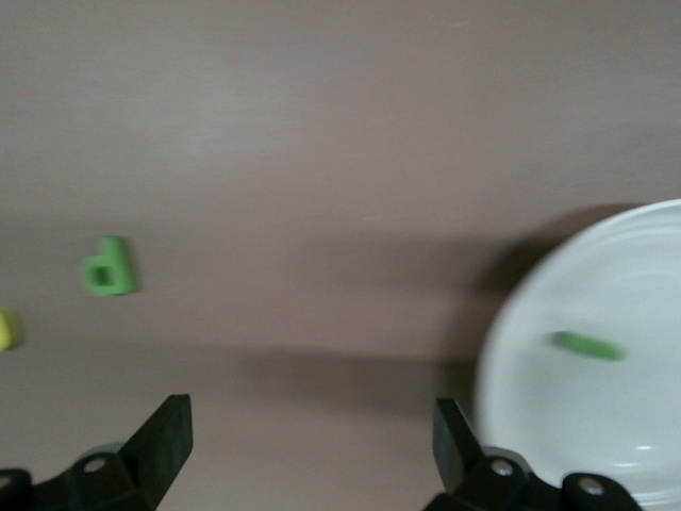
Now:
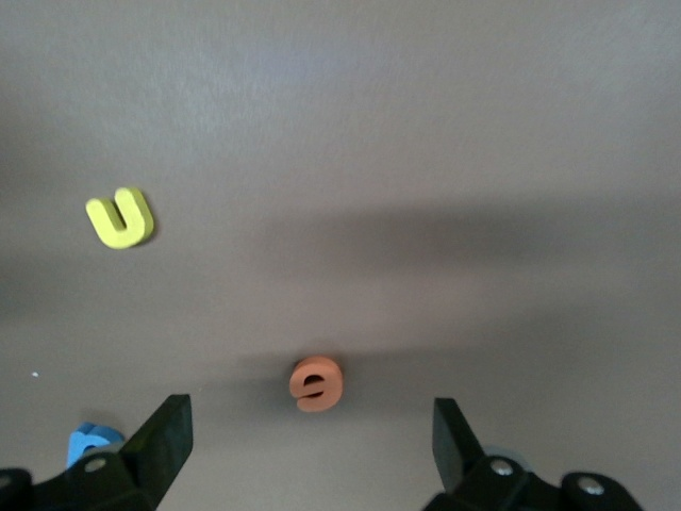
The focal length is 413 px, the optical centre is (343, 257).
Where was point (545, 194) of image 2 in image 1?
[318, 357]
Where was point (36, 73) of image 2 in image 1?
out of view
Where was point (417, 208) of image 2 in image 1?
[221, 353]
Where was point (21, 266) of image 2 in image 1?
out of view
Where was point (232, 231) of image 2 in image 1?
[81, 348]
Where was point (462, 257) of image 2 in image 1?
[253, 393]
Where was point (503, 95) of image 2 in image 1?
[289, 283]
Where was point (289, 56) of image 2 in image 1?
[133, 232]
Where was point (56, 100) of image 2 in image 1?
out of view
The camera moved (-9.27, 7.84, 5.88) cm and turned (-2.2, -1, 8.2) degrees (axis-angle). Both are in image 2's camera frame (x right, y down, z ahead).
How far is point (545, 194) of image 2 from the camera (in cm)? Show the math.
Match in image 1: (318, 357)
Lens distortion: small
Corrected for the turn = (318, 357) rotated by (2.2, 1, -8.2) degrees = (339, 342)
Parallax in x = 339 - 545 = -206 px
Pixels from centre = 339 - 343 = -4 px
Depth = (focal length * move right - pixels from centre * move ahead) / parallax = (413 * (-9.27) - (-4) * 5.88) / (-206) = (-3828.51 - (-23.52)) / (-206) = -3804.99 / (-206) = 18.5 cm
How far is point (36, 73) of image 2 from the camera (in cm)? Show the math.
Match in image 1: out of view, so can't triangulate
Depth ≈ 17.7 cm
